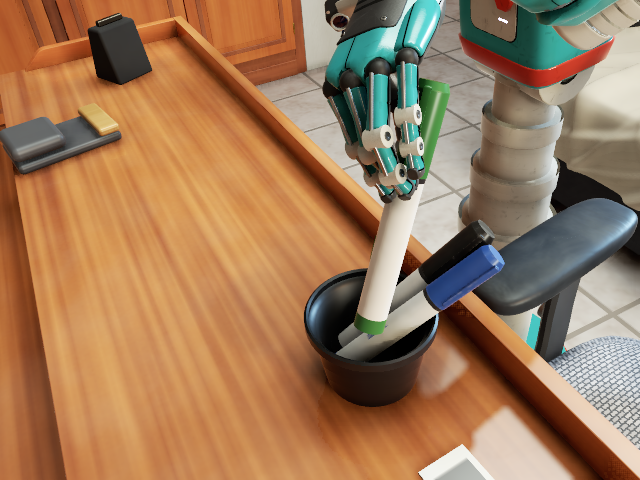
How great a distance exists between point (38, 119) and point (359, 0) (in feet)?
1.771

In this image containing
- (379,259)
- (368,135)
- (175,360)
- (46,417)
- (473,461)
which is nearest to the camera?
(368,135)

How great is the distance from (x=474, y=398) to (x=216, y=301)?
213 mm

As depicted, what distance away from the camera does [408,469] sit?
354 mm

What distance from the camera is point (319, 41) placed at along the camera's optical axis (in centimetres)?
279.4

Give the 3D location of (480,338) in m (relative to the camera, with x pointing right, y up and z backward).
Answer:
(0.112, -0.069, -0.412)

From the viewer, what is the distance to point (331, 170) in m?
0.568

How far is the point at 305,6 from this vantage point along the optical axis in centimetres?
266.7

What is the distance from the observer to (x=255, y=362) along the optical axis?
42.6 cm

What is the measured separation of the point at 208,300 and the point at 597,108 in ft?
4.416

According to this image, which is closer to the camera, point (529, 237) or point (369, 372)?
point (369, 372)

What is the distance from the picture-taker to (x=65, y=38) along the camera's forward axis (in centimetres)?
229.3

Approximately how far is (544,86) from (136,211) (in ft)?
1.753

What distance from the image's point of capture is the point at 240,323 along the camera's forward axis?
0.457 metres

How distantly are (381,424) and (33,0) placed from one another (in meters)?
2.311

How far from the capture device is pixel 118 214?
1.914 feet

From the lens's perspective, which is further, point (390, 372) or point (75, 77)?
point (75, 77)

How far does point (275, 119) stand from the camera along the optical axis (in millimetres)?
659

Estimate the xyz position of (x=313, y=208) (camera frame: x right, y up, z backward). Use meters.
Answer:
(-0.006, 0.030, -0.568)

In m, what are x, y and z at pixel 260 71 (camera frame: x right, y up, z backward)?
(-0.276, 0.780, -2.731)

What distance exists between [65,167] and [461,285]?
0.496m

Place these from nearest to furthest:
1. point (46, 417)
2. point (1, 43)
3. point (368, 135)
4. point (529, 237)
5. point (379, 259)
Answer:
point (368, 135)
point (379, 259)
point (46, 417)
point (529, 237)
point (1, 43)

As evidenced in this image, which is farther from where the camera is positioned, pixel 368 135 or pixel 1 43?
pixel 1 43
